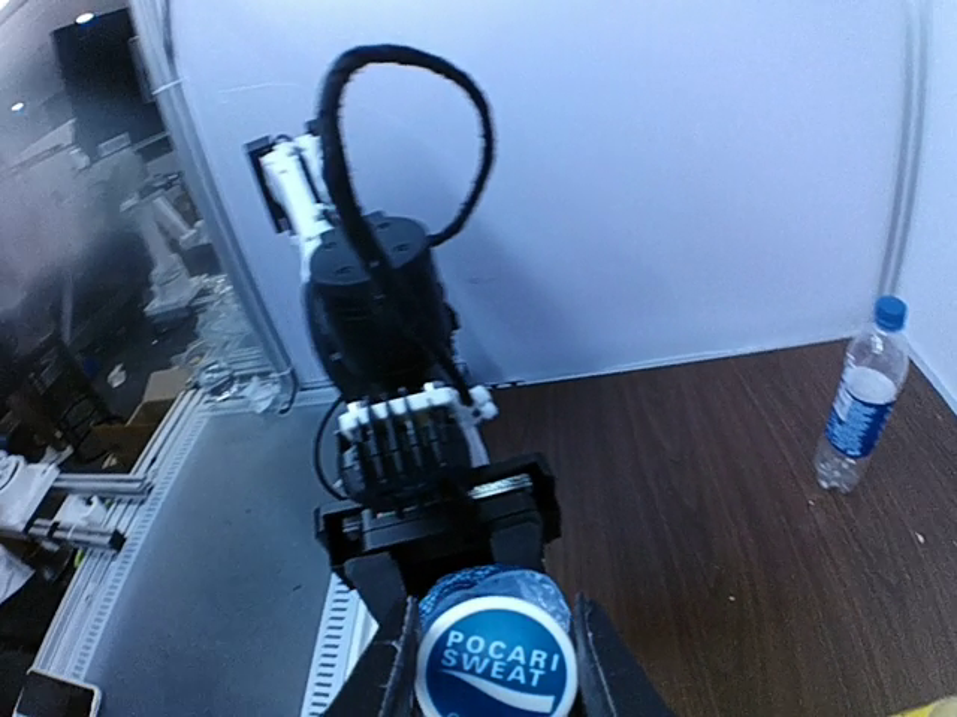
> Which side of the blue label near (497, 657) would I tap, right or left as seen in the image, to move it closer to the blue cap near (891, 309)?
left
> If the gripper drifted off the blue label near (497, 657) and ended up over the blue cap near (891, 309), which way did it drift, right or left?
right
> If fog creeps into the image from the bottom edge, which of the blue cap near (891, 309) or the blue label near (497, 657) is swallowed first?
the blue label
> If both were identical tools, which would look larger to this wrist camera, the blue cap near (891, 309) or the blue label near (497, 657)?
the blue label
> If the camera moved only as far as the blue cap near (891, 309) is away, would it still fall short of the blue label near (497, 657)?
no
